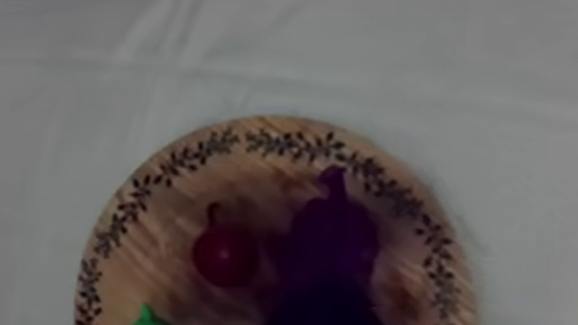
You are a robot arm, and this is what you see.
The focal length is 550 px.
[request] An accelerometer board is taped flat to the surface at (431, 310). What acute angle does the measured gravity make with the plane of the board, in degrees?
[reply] approximately 84°
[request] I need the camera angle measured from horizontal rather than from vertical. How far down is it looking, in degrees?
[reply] approximately 73°
